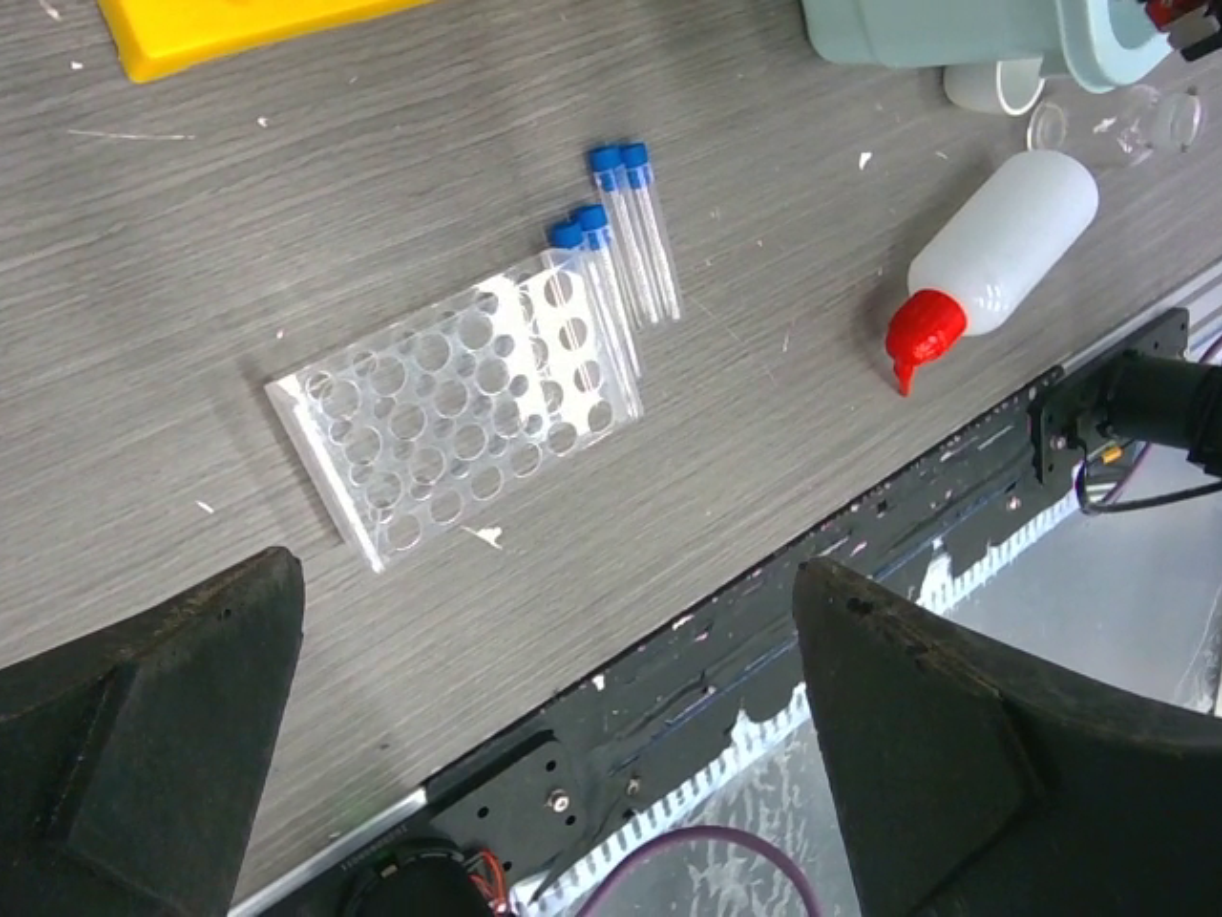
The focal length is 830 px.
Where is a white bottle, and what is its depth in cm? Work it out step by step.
Position in the image: (1022, 218)
Edges: (894, 359), (1076, 163)
Size in pixels = sqrt((1076 - 894)**2 + (359 - 163)**2) = 267 px
True size ~ 15.1 cm
Distance = focal length * true size / size in pixels = 830 * 15.1 / 267 = 46.9 cm
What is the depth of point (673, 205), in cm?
38.0
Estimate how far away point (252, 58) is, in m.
0.28
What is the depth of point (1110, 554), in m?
0.70
